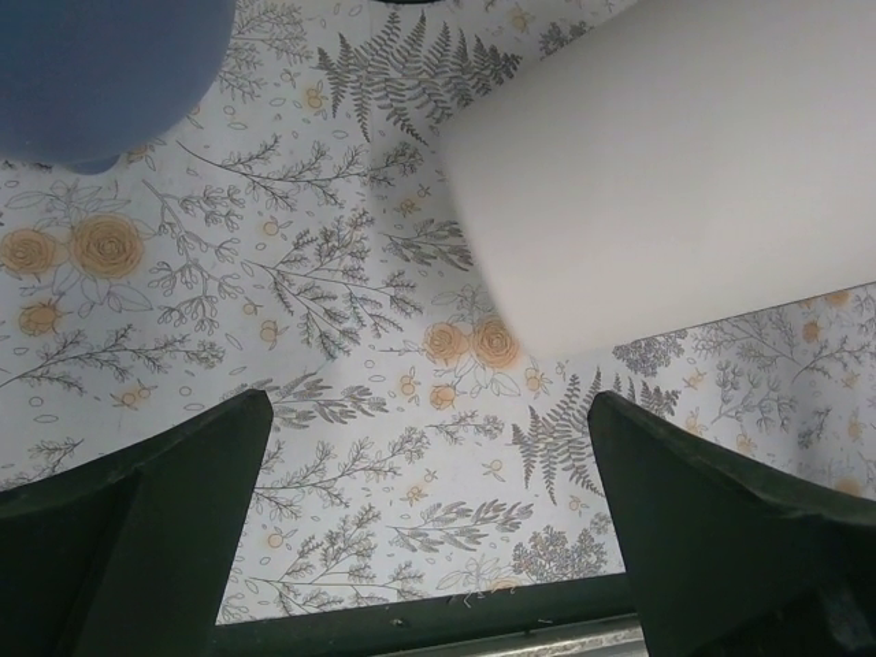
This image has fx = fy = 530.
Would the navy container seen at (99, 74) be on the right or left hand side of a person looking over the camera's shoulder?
left
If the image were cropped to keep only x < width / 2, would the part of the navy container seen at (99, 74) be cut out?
no
